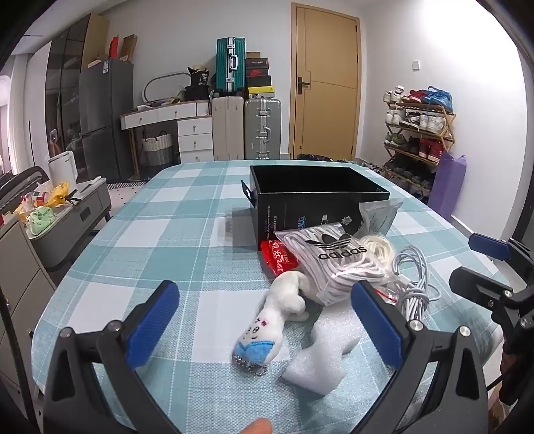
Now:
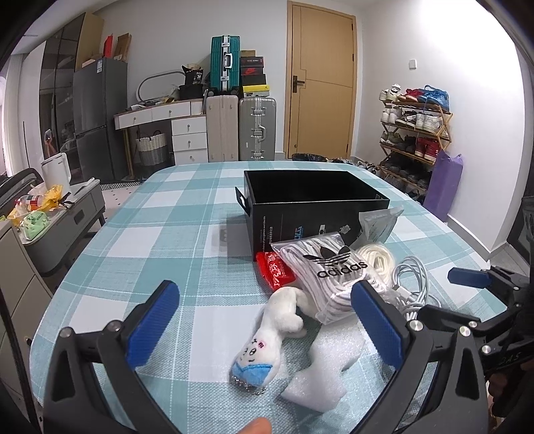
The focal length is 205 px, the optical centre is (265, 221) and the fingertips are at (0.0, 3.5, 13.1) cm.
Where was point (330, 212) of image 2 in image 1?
[332, 203]
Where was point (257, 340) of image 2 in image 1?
[260, 319]
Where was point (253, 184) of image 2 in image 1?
[258, 177]
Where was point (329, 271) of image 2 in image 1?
[329, 254]
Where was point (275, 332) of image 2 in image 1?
[277, 312]
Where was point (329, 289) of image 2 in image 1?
[330, 270]
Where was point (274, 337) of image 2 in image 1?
[277, 317]
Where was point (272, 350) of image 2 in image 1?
[275, 328]
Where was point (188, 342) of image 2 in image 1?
[193, 324]
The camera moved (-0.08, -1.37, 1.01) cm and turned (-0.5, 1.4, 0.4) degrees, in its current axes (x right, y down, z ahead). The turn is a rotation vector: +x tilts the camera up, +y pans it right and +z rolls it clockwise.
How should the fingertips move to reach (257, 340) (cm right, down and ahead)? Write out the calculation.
Match in image 1: (260, 319)
Lens distortion: too large to triangulate
Depth by eye ~ 12.7 cm
Right of the camera ~ -0.6 cm
Down from the camera ~ 8.3 cm
Offset = (right, down, depth) - fingertips = (-0.6, 8.3, 12.7) - (0.0, 3.5, 13.1) = (-0.6, 4.8, -0.4) cm
If I closed now, would that point be between the fingertips? no
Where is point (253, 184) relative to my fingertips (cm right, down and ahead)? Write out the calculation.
Match in image 1: (258, 177)
Lens distortion: small
Corrected for the turn = (258, 177) rotated by (0.5, -1.4, -0.4) degrees = (253, 175)
Shift in y = 175 - 184 = -9 px, too small to triangulate
Depth by eye ~ 31.0 cm
Right of the camera = (x - centre x) * depth / focal length = (253 - 265) * 31.0 / 205 = -1.8 cm
Down from the camera = (y - centre y) * depth / focal length = (184 - 221) * 31.0 / 205 = -5.6 cm
Offset = (right, down, depth) - fingertips = (-1.8, -5.6, 31.0) - (0.0, 3.5, 13.1) = (-1.8, -9.1, 17.9) cm
If I closed now, would that point be between the fingertips? no
